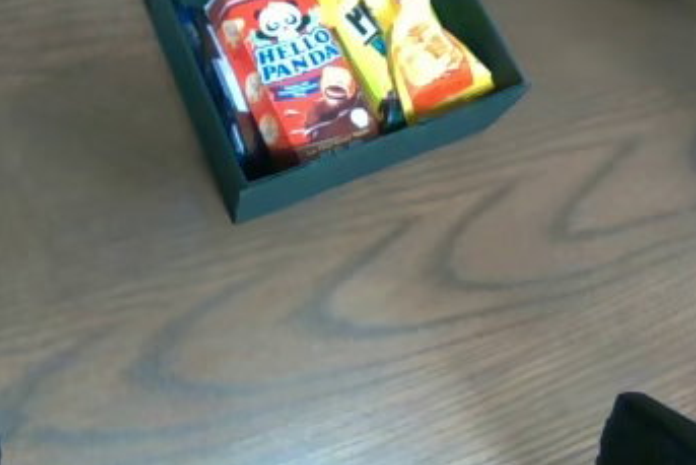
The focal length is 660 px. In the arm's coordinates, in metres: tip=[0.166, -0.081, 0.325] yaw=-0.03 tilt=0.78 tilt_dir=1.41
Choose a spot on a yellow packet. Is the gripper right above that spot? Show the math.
Yellow packet: at (439, 72)
Spot straight below the gripper: (221, 411)
Offset right in the image ≈ 0.134 m
Offset up in the image ≈ 0.214 m
Image right, in the arm's axes = (cos(yaw), sin(yaw)) = (cos(-0.03), sin(-0.03)) = (1.000, -0.030)
Image up, in the arm's axes = (-sin(yaw), cos(yaw)) = (0.030, 1.000)
Move = offset right × image right + offset up × image up = 0.134 × (1.000, -0.030) + 0.214 × (0.030, 1.000) = (0.140, 0.210) m
New position = tip + move = (0.166, -0.081) + (0.140, 0.210) = (0.306, 0.129) m
Distance to move = √(0.140² + 0.210²) = 0.252 m
Lined up (within 0.02 m)? 0.252 ≥ 0.02, so no
